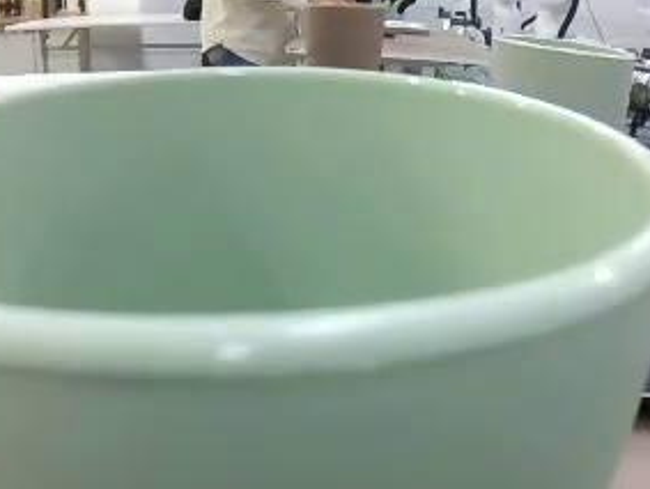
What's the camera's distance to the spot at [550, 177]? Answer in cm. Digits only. 9.6
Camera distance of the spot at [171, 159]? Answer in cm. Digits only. 11.2
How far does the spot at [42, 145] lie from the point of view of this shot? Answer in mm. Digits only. 102
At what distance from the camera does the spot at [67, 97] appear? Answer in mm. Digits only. 104
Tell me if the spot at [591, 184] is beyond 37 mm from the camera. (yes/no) yes
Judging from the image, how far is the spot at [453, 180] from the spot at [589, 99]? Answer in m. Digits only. 0.394
